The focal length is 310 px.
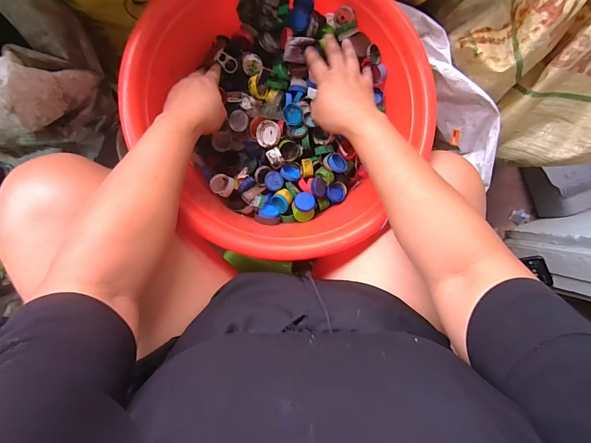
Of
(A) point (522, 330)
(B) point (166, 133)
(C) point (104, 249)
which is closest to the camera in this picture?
(A) point (522, 330)

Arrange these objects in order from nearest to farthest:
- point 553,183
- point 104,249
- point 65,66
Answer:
point 104,249 < point 65,66 < point 553,183

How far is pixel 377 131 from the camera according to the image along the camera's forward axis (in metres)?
0.355

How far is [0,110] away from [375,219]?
464mm

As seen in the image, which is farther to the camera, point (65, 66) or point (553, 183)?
point (553, 183)

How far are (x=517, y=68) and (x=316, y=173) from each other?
0.375 m

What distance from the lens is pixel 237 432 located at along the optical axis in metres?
0.172

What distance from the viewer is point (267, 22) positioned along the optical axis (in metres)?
0.450

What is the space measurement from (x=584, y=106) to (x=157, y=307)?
744mm

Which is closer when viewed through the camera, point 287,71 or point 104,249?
point 104,249

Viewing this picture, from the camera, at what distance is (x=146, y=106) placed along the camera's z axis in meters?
0.381

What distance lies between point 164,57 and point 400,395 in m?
0.440

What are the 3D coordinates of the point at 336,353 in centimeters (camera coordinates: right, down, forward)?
(3.0, 9.6, 23.3)

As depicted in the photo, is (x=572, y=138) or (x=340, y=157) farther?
(x=572, y=138)

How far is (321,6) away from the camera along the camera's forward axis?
43.8cm

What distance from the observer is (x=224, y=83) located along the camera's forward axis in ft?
1.529

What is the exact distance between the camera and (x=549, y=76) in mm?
510

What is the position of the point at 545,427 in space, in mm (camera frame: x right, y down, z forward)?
(141, 115, 180)

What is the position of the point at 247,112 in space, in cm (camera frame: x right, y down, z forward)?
(-7.3, -16.5, 46.7)

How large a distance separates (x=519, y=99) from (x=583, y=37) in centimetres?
11.4

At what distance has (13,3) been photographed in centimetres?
39.3

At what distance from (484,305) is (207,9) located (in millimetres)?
470

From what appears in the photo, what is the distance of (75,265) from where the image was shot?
24.3 cm
